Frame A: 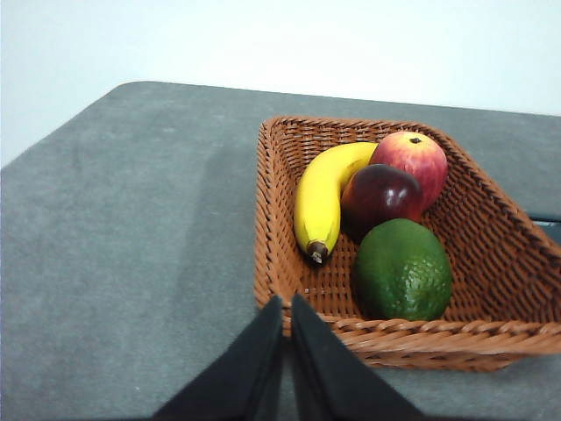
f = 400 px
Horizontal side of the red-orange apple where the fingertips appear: left
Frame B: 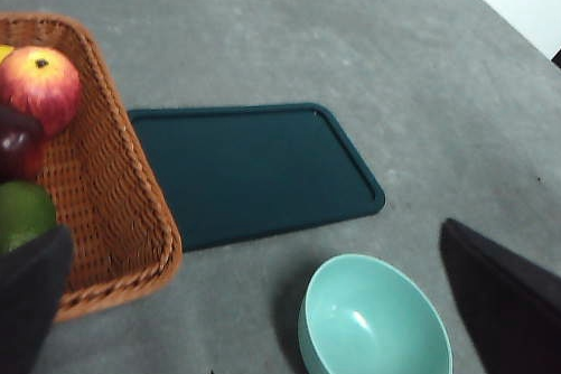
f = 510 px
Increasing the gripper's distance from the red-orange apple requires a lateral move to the right.
